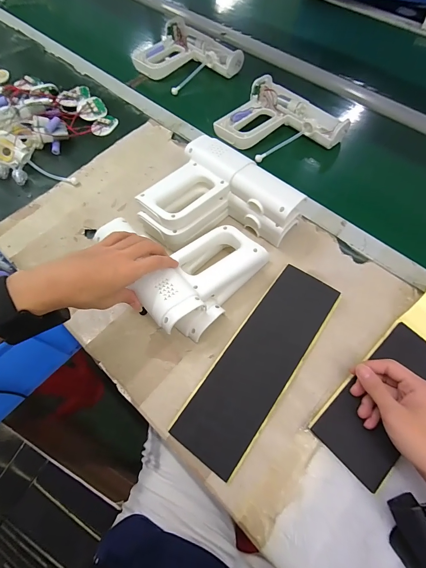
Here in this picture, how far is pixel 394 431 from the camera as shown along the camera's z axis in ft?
1.045

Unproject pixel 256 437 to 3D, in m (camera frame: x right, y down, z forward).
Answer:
(0.054, 0.192, 0.365)

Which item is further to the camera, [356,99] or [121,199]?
[356,99]

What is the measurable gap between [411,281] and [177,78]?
678 millimetres

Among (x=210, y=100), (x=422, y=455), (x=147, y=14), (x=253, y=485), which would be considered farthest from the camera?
(x=147, y=14)

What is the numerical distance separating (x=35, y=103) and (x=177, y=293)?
545 millimetres

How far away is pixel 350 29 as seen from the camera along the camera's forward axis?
3.034 feet

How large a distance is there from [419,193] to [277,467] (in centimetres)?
85.2

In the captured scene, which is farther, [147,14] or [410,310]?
[147,14]

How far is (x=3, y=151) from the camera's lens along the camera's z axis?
56.8cm

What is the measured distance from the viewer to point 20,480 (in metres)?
0.913

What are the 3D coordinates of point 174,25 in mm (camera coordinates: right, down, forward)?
(-98, -655, 737)

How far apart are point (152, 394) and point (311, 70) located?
856 mm

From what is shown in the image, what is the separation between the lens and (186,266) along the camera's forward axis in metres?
0.448

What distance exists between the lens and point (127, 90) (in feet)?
2.272

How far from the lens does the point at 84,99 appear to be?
64.6cm

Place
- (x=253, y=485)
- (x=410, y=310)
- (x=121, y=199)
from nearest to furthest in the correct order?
(x=253, y=485), (x=410, y=310), (x=121, y=199)

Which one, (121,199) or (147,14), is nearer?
(121,199)

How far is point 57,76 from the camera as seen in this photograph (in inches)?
27.58

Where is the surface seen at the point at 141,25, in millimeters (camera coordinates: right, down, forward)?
(-331, -1195, 1346)

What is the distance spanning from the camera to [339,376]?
0.383 m

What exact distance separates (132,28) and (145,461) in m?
1.709

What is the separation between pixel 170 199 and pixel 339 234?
290 millimetres
